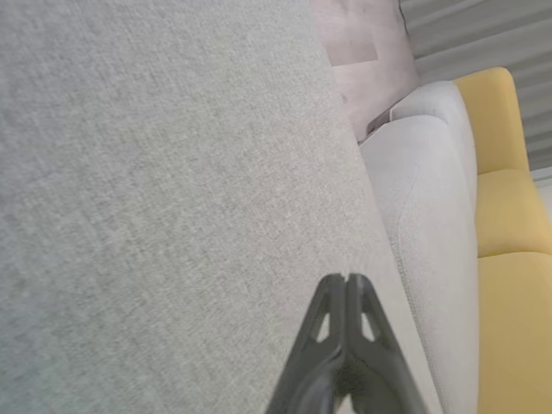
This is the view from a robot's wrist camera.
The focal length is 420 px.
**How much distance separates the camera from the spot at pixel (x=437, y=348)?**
63.5 cm

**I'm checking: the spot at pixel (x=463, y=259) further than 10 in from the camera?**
yep

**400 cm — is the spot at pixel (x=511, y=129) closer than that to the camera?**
yep

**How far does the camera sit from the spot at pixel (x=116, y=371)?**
12.2 cm

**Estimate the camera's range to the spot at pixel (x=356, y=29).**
193.3 cm

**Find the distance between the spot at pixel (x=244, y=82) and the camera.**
21.8 cm

